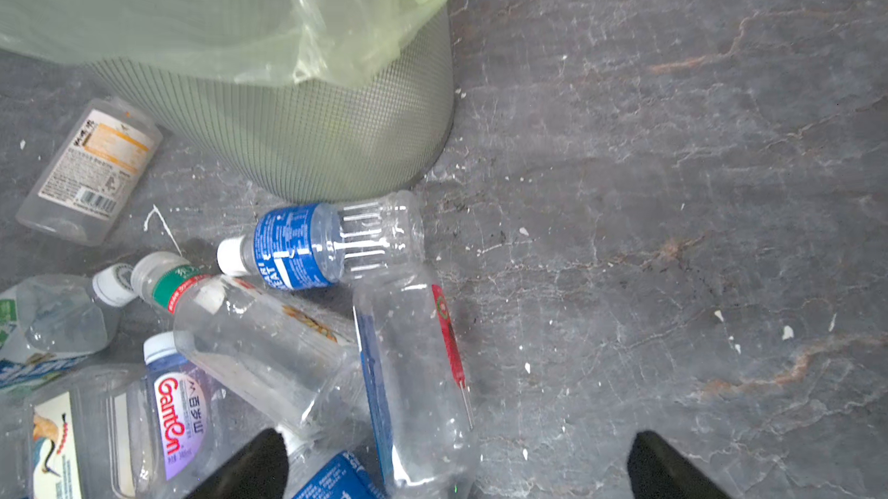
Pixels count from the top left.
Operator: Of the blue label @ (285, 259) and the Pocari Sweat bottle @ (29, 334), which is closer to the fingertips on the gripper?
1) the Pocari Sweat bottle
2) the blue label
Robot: 2)
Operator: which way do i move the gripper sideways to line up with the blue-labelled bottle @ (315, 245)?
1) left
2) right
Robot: 1)
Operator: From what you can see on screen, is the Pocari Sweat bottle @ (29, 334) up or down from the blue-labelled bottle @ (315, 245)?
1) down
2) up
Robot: 1)
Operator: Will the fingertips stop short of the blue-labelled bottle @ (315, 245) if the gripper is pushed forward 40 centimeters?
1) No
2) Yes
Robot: 1)
